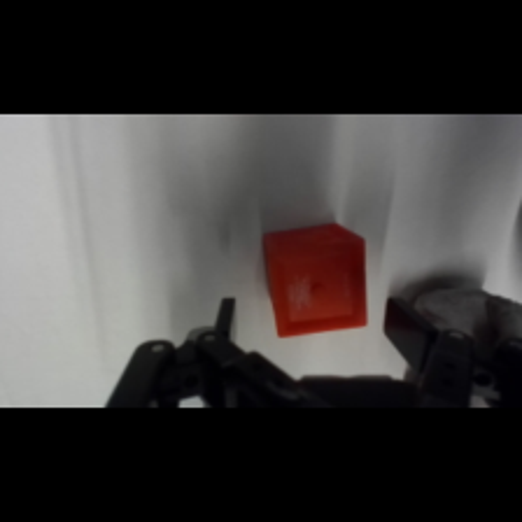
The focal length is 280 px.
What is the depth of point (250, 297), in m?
0.216
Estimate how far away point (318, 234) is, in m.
0.186
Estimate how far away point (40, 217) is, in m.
0.194
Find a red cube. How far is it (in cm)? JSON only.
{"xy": [313, 278], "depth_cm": 15.9}
